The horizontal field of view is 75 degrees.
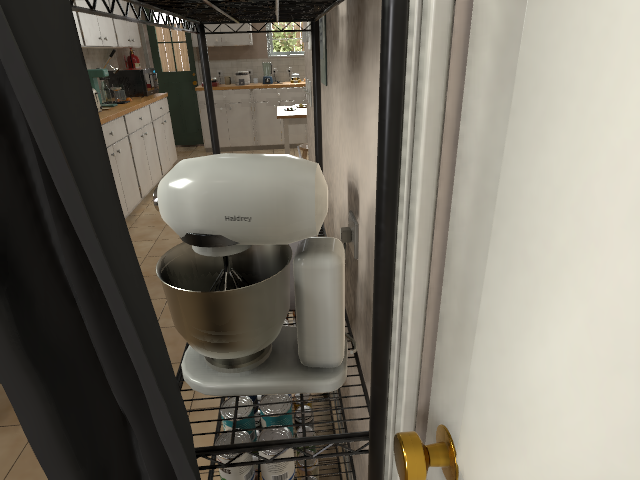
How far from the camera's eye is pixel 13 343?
15.38 inches

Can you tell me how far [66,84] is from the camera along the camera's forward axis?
314 mm

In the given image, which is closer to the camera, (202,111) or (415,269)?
(415,269)

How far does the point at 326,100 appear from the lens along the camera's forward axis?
1354 millimetres

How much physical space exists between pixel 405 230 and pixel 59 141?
316mm

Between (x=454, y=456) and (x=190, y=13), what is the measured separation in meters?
0.931

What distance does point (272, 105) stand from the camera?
591.7 cm

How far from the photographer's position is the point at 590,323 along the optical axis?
0.213 metres

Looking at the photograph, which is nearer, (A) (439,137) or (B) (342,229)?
(A) (439,137)

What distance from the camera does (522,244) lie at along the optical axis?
10.68 inches

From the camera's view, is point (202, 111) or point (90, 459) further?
point (202, 111)

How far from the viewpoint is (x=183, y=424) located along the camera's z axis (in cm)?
50.0

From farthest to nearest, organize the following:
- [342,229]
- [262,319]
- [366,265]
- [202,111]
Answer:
[202,111] > [342,229] > [366,265] > [262,319]

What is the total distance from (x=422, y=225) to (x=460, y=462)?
231mm

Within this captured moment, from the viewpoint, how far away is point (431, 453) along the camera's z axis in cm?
45.0

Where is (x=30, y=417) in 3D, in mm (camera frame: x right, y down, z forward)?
(-300, 184, 433)

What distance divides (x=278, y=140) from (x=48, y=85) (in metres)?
5.991

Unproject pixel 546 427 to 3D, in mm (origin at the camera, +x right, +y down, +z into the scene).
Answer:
(139, 115, 258)

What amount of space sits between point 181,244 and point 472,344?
0.538 m

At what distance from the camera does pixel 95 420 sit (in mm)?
530

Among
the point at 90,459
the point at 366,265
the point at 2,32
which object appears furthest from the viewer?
the point at 366,265

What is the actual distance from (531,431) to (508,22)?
0.274 m

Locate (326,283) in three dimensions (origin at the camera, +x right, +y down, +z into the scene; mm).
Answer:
(10, 67, 644)
